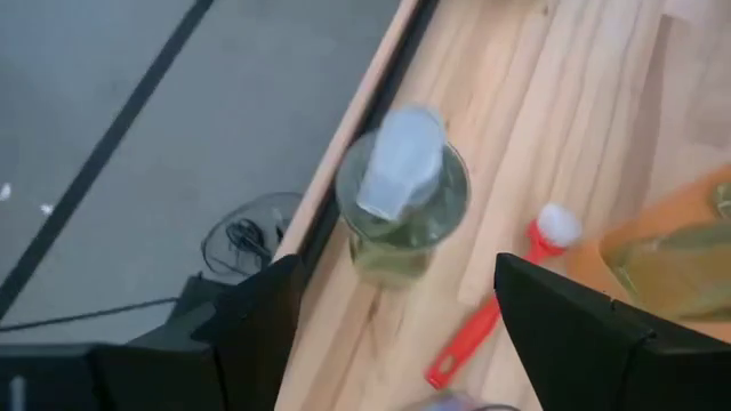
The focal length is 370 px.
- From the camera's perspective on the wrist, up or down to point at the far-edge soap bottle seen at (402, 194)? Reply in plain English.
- In the camera picture, the vertical way to aim at the far-edge soap bottle seen at (402, 194) is up.
